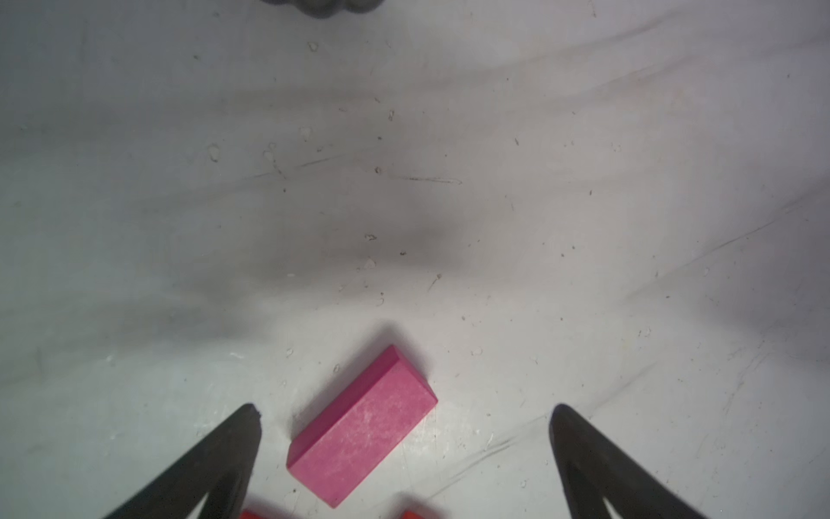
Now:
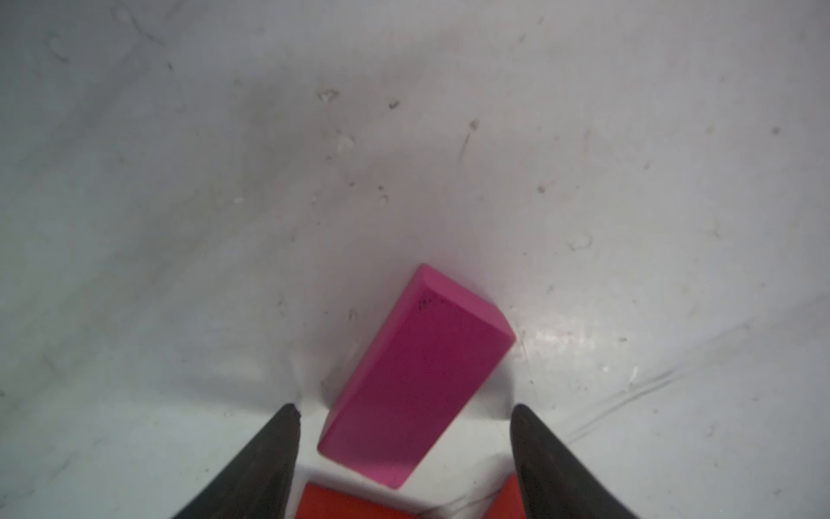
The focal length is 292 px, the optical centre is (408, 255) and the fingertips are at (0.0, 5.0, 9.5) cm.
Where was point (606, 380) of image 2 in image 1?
[476, 441]
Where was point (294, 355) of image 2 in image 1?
[282, 390]
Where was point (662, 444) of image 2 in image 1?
[499, 491]
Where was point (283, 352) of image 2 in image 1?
[275, 386]
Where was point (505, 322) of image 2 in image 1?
[431, 390]
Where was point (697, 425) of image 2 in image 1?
[518, 479]
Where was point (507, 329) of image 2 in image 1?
[433, 395]
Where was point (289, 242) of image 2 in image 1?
[313, 310]
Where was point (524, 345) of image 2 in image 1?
[436, 409]
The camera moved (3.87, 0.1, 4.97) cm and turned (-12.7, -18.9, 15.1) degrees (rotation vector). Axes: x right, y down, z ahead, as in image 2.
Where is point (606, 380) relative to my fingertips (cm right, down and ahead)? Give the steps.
In image 1: (476, 441)
Lens distortion: small, but non-square pixels can throw off triangulation
Estimated depth: about 9.4 cm
Right of the camera: about 6.4 cm
Down from the camera: about 3.8 cm
From the fingertips = (right, down, depth) - fingertips = (6.4, 3.8, 9.4) - (0.0, 5.0, 9.5) = (6.4, -1.2, -0.1) cm
Between the fingers? no
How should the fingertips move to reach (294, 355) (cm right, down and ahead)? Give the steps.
In image 1: (282, 390)
Lens distortion: small
With the camera's turn undone = (282, 390) rotated by (12.7, 18.9, -15.1) degrees = (415, 324)
Disparity in x = 415 - 294 = 121 px
Pixels from centre = 415 - 408 = 7 px
Depth = (focal length * move right - pixels from centre * move ahead) / disparity = (292 * 3.87 - 7 * 4.97) / 121 = (1130.04 - 34.79) / 121 = 1095.25 / 121 = 9.1 cm
Right of the camera: about -3.5 cm
Down from the camera: about 2.9 cm
From the fingertips = (right, down, depth) - fingertips = (-3.5, 2.9, 9.1) - (0.0, 5.0, 9.5) = (-3.5, -2.1, -0.4) cm
Between the fingers? no
